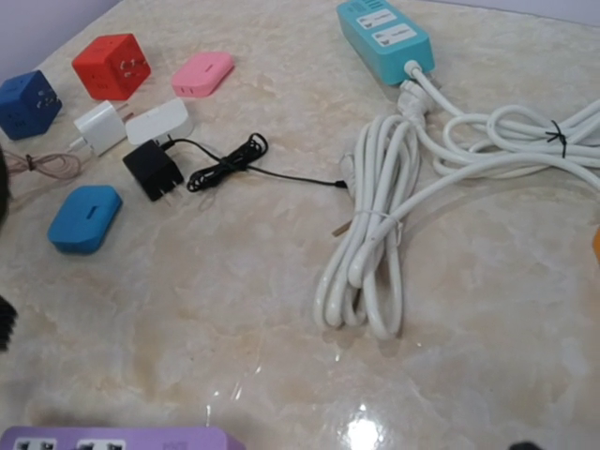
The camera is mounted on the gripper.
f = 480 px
Measured from the camera, the closer of the black plug near (151, 166) and the block near (111, 67) is the black plug.
The black plug near (151, 166) measures 35 mm across.
